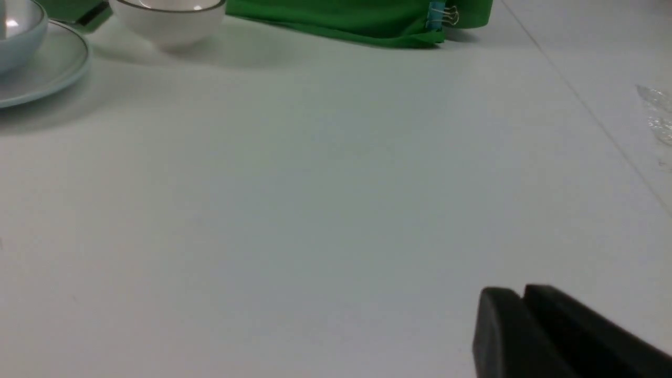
Input: Which has the larger depth value, point (308,20) or point (213,199)?
Output: point (308,20)
Input: Say whether point (2,146) is located less than 55 centimeters from the camera that shot this.
Output: Yes.
Input: I'm trying to tell which is farther from the camera, point (19,193) or point (64,92).
Output: point (64,92)
